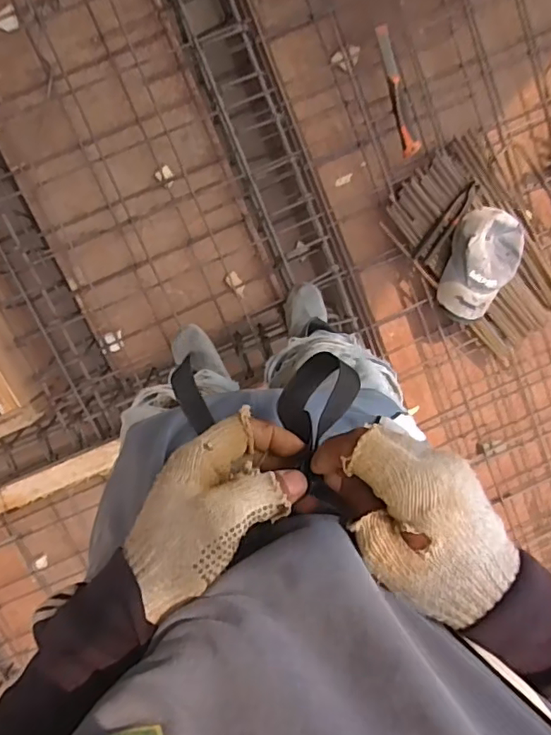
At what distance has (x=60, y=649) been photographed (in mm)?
297

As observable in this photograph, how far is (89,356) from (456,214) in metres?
1.026

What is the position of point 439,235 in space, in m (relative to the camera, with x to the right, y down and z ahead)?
(0.427, -0.343, 1.452)

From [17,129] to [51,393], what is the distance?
0.669 m

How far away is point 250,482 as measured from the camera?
325 millimetres

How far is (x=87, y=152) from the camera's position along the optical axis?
1348 millimetres

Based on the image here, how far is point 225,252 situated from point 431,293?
1.830ft

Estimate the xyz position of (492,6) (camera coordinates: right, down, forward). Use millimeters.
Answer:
(560, -930, 1449)

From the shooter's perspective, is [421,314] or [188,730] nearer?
[188,730]

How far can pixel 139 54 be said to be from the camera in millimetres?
1361

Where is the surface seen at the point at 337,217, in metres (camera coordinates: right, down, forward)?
(0.165, -0.397, 1.481)

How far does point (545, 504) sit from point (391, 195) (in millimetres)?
1039

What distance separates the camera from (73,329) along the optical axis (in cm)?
156.1

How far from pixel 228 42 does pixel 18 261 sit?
824 millimetres

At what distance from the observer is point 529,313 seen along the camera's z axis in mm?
1545

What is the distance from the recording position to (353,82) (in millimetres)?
1433

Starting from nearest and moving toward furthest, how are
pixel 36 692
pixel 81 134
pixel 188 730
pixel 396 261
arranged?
pixel 188 730 < pixel 36 692 < pixel 81 134 < pixel 396 261

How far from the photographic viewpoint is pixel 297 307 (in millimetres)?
1355

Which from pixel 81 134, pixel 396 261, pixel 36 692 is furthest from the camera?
pixel 396 261

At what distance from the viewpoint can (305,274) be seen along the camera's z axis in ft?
5.331

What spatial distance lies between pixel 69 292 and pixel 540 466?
1.428 meters

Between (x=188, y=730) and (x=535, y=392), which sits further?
(x=535, y=392)

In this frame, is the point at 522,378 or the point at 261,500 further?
the point at 522,378
